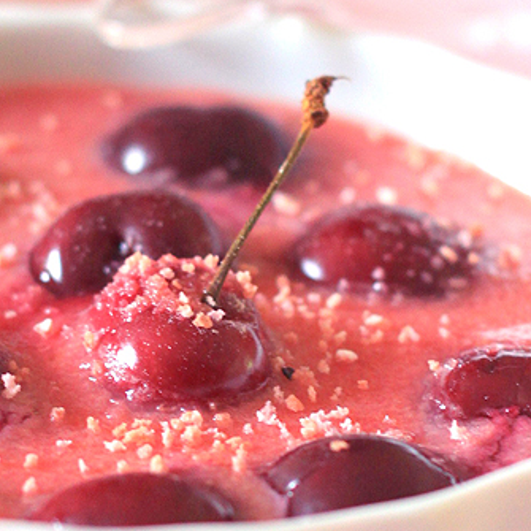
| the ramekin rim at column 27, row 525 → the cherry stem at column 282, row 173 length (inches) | 2.3 |
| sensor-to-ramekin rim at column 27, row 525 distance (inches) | 13.9 |
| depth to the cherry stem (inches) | 15.4 |
